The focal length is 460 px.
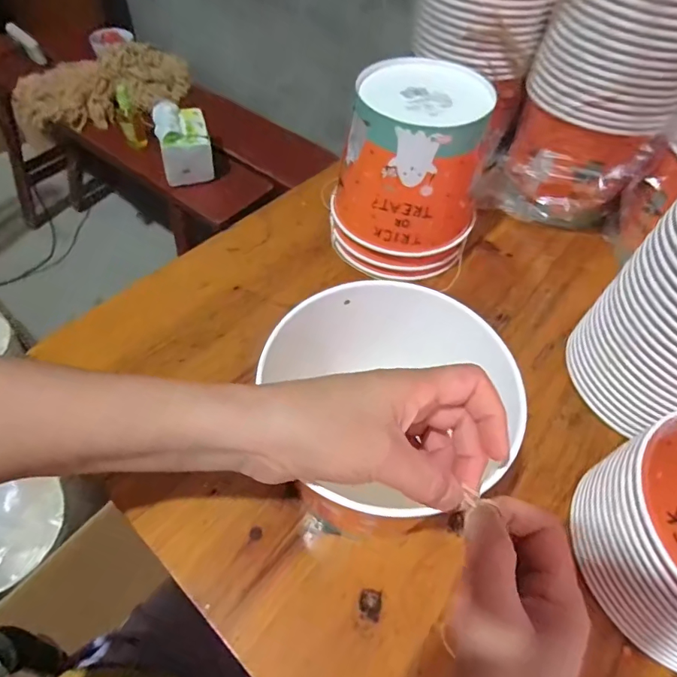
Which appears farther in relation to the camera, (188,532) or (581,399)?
(581,399)

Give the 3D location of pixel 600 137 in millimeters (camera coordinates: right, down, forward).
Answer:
(289, -222, 509)

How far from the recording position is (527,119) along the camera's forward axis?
21.23 inches

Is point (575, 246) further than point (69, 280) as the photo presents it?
No

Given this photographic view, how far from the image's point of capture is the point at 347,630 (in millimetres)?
320

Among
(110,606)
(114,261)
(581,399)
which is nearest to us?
(581,399)

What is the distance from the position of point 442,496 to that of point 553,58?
0.47m

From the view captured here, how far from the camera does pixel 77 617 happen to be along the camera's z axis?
0.55m

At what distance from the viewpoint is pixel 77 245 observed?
57.37 inches

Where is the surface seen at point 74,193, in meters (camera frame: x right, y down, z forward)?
(-0.836, -0.459, 1.432)

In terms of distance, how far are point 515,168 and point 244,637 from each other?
54.6cm

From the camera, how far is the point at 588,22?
43.5 centimetres

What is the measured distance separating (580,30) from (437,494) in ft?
1.54

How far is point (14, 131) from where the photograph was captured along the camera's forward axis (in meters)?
1.27

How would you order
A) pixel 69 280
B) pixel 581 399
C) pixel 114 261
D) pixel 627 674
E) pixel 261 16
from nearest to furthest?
pixel 627 674
pixel 581 399
pixel 261 16
pixel 69 280
pixel 114 261

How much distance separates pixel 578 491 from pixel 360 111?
0.38 m

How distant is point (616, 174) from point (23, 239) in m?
1.52

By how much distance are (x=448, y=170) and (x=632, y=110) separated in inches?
7.86

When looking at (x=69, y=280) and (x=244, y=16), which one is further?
(x=69, y=280)

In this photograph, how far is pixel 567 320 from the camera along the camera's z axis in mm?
496

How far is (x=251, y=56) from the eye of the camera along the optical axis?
1299mm

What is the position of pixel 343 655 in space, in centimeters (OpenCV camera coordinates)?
(0.4, 21.9, 31.2)

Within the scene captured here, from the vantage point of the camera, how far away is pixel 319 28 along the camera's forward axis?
120.4 cm
